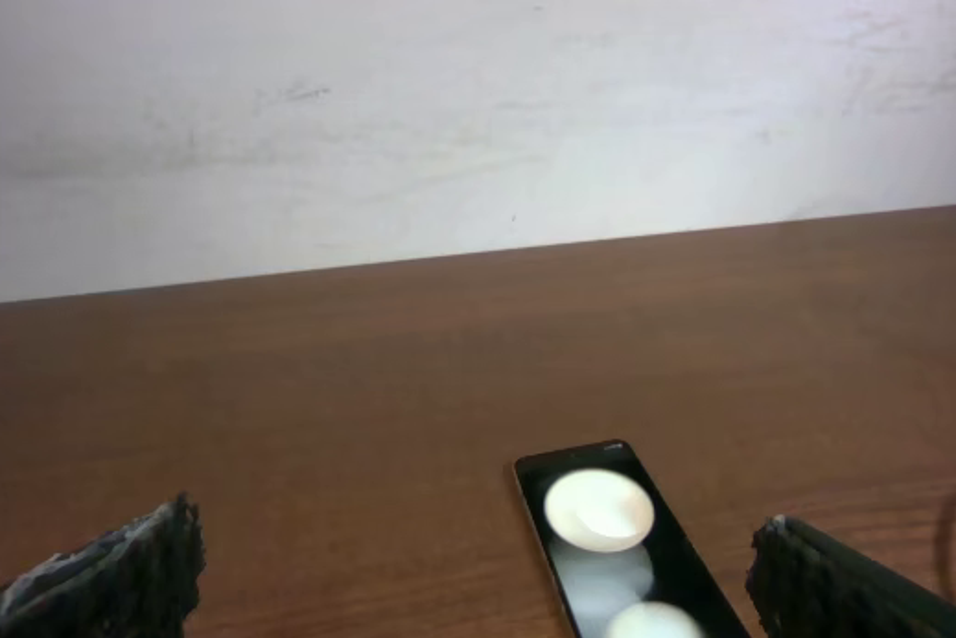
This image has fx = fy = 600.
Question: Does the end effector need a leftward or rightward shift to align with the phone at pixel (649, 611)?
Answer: Right.

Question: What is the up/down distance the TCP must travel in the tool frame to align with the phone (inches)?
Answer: Down by 6.0 inches.

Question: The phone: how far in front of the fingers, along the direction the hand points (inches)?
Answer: Around 4.3 inches.

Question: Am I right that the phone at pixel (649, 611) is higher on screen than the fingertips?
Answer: No.

